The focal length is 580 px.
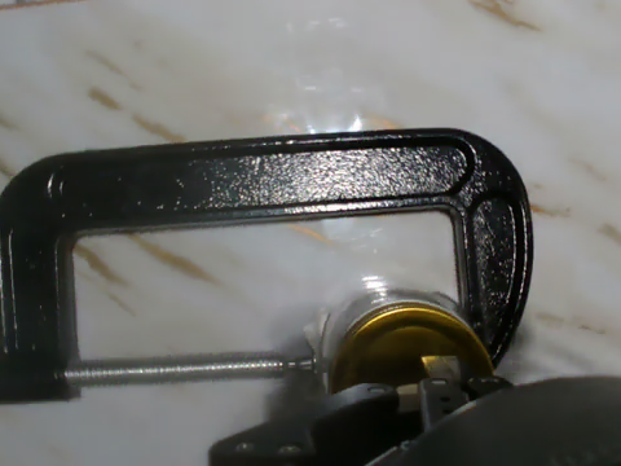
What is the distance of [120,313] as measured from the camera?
0.34 meters

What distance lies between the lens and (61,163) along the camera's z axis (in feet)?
1.08

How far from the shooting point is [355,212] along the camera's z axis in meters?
0.33

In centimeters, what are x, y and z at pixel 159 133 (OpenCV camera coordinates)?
(-8.6, -5.7, 34.1)

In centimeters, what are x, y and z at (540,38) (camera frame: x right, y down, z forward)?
(13.6, -11.5, 34.1)

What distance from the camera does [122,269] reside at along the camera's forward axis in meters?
0.34

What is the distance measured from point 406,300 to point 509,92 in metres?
0.16

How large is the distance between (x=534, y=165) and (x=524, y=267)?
2.45 inches

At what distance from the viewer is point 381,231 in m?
0.34

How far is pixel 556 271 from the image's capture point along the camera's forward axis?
13.26 inches

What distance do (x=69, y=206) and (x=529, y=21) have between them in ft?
0.93

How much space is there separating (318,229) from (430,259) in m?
0.07

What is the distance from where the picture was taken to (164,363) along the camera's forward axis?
0.33m

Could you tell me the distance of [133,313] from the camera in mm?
339

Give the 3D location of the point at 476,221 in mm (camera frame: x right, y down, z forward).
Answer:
(94, -6, 327)

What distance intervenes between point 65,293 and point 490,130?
259 millimetres

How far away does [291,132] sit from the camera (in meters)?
0.34

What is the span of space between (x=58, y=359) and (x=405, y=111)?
0.773ft
